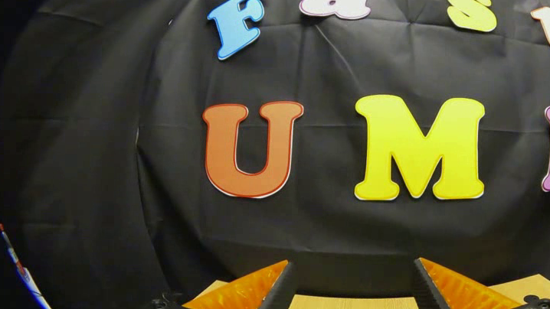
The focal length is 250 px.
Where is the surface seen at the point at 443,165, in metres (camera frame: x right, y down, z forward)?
(0.390, 0.027, 0.475)

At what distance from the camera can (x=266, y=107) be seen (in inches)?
25.41

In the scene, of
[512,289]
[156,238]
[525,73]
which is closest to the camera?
[512,289]

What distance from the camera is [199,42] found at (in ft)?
2.46

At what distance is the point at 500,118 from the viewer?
42.4cm

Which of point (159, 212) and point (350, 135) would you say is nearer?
point (350, 135)

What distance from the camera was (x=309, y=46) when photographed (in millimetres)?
627

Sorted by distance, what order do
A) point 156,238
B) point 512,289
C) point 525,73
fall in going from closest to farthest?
point 512,289
point 525,73
point 156,238

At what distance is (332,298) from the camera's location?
1.794 feet

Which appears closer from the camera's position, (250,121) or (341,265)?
(341,265)

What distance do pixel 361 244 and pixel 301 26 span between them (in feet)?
2.31

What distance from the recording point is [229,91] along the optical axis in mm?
697

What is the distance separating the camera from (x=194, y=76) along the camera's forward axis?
73.8 cm

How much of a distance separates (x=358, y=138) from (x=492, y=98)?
399 mm

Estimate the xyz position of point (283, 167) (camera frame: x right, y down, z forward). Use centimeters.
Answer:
(2.2, 3.5, 61.3)

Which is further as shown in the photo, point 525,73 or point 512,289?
point 525,73

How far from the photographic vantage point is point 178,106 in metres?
0.72

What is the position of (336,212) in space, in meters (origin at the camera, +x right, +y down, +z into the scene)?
(0.143, 0.158, 0.556)

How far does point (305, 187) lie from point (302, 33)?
49.3 cm

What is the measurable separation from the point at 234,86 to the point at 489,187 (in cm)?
76.5

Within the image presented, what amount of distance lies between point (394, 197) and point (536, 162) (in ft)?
1.34

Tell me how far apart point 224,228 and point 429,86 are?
698mm

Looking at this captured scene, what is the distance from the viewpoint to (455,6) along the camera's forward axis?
47.8 cm
